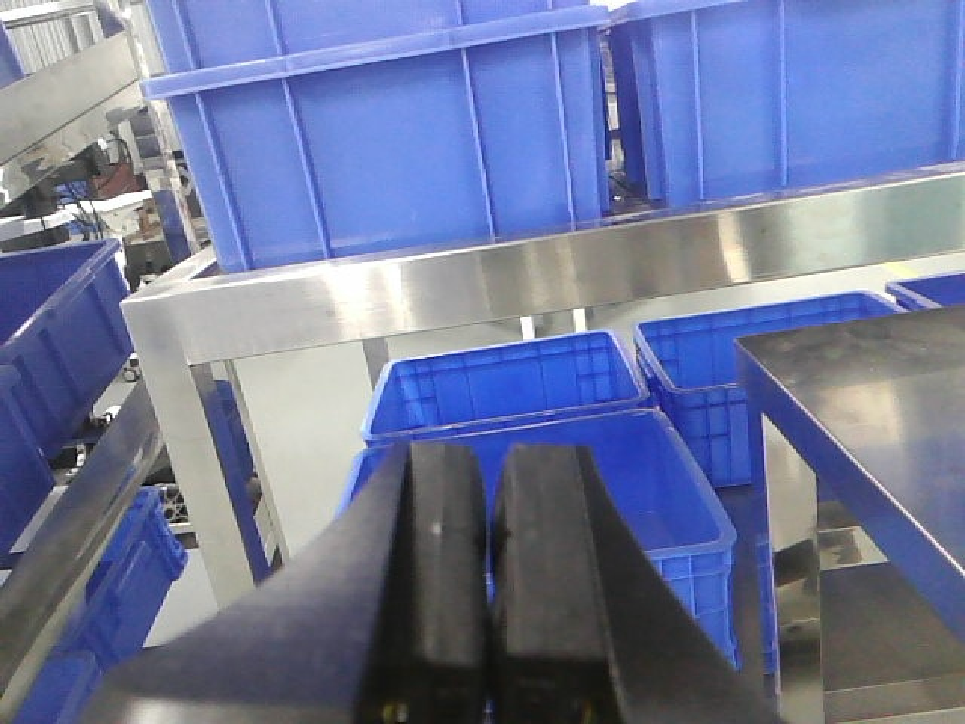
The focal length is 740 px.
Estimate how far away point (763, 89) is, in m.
0.574
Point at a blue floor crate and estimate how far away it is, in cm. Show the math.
Position in the image: (507, 385)
Edge pixels: (370, 406), (632, 367)
Size in the image = √((632 − 370)² + (406 − 367)²) = 265 px
Physical size ≈ 43.3 cm
Distance from the camera = focal length × physical size / size in the image = 740 × 43.3 / 265 = 120.9 cm
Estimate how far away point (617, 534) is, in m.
0.098
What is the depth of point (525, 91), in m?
0.559
